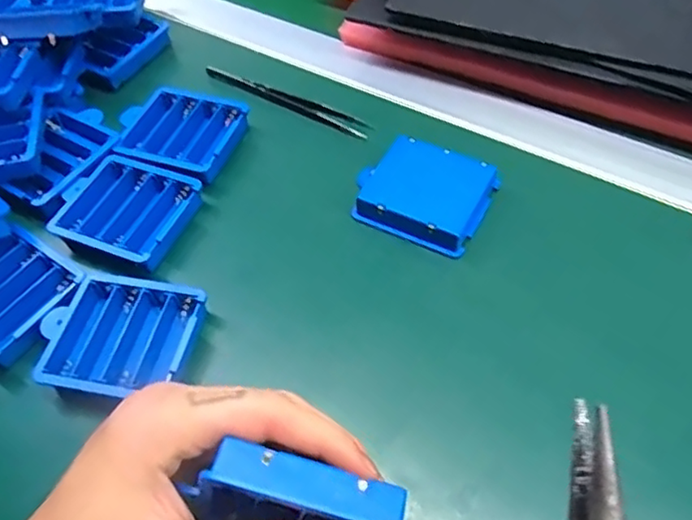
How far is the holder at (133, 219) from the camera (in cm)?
36.4
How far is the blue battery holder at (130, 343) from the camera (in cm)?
31.5
